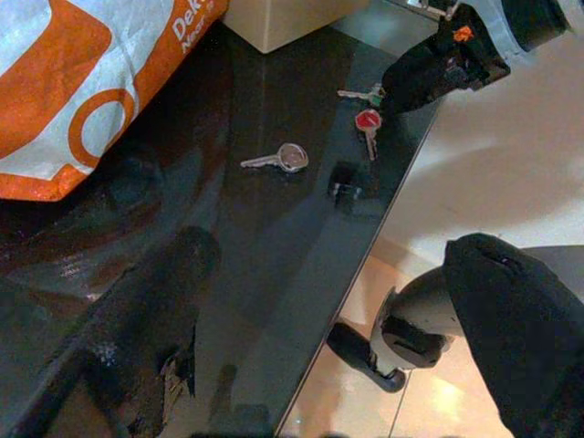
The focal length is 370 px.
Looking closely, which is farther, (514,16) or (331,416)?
(331,416)

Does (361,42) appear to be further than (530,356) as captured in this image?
Yes

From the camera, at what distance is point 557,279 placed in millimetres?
76

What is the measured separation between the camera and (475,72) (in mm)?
264

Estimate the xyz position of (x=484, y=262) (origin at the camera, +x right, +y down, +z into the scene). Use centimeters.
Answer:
(4.4, 1.0, 8.6)

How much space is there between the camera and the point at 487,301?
0.272 ft

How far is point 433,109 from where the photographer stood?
35.4 cm

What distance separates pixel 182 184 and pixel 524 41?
0.249 metres

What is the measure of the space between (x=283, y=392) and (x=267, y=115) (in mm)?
219

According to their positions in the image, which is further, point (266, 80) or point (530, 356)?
point (266, 80)

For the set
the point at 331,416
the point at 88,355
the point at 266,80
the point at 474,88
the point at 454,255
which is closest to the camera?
the point at 88,355

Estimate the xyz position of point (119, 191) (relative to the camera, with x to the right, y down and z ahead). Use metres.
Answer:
(-0.126, -0.021, 0.268)

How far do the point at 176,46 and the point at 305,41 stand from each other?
0.146 m

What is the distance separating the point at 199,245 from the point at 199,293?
1.1cm

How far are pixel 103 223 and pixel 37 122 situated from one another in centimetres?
7.6

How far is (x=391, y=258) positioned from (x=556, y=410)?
85.9 cm

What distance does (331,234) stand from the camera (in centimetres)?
27.5

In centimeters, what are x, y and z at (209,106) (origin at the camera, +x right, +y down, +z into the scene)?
(-7.4, -9.7, 31.8)

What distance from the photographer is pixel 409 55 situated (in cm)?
30.4

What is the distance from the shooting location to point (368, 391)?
81.0cm

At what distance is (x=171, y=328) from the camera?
0.236ft

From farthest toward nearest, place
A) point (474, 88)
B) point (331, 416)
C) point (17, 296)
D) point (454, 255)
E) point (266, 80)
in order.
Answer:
point (331, 416) > point (266, 80) > point (474, 88) > point (17, 296) > point (454, 255)

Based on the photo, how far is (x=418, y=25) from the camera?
16.39 inches
